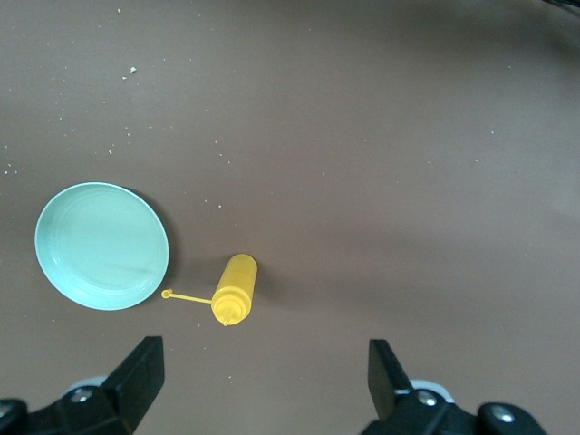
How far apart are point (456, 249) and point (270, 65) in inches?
15.67

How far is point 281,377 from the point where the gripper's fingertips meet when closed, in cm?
47.8

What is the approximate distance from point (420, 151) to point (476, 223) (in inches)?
5.74

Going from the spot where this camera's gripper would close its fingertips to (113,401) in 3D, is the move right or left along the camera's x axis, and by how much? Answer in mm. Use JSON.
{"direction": "left", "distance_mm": 47}

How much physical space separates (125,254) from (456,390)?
0.60m

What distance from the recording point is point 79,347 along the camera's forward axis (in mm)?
579

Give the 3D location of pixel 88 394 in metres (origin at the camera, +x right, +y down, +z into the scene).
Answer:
(-0.063, 0.054, 0.107)

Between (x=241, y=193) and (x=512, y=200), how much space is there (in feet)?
1.37

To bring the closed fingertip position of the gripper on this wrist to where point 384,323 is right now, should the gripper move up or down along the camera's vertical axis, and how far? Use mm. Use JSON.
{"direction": "down", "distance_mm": 111}

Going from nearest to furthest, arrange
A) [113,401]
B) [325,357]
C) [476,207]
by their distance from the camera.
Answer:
1. [113,401]
2. [476,207]
3. [325,357]

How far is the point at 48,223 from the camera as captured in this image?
0.52 metres

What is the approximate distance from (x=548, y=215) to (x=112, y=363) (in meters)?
0.75

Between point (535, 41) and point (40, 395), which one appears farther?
point (40, 395)

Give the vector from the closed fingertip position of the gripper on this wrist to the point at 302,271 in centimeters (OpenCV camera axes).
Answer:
(2.7, 2.3, 39.2)

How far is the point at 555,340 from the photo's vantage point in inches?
23.00

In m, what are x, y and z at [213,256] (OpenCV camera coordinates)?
(-0.124, 0.059, 0.551)

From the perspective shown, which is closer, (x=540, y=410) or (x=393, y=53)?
(x=393, y=53)

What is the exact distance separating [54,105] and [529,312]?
0.81 metres

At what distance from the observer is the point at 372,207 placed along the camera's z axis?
0.54 m

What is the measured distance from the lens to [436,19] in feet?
1.60

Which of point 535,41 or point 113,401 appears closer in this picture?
point 113,401

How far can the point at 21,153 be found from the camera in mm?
517

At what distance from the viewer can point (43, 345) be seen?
0.58 m

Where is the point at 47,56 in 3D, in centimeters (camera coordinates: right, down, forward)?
(-34.6, -23.0, 49.2)

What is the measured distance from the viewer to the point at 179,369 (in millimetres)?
589

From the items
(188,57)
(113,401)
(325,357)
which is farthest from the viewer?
(325,357)

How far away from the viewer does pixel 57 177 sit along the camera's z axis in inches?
20.64
